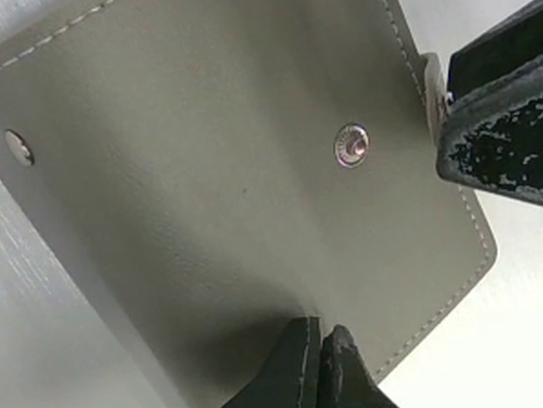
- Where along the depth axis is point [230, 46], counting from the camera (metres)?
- 0.131 metres
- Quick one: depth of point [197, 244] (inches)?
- 5.3 inches
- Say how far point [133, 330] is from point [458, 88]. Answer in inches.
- 3.0 inches
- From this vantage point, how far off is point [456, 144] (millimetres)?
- 115 millimetres
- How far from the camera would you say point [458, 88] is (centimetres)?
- 13.1 centimetres
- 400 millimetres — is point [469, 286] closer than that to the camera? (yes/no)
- yes
